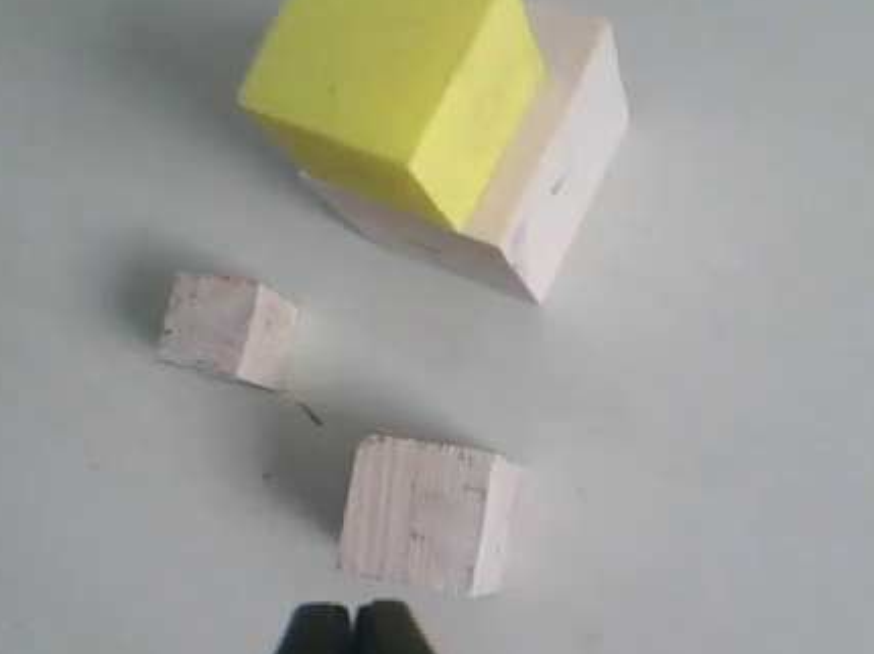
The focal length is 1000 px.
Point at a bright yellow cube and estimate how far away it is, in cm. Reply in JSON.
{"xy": [395, 78], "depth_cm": 27.4}
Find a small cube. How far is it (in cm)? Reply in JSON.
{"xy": [431, 504], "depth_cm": 34.6}
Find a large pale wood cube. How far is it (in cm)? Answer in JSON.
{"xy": [513, 244], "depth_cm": 33.2}
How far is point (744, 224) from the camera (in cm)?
37.1
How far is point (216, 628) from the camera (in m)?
0.422
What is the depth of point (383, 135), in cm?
27.3
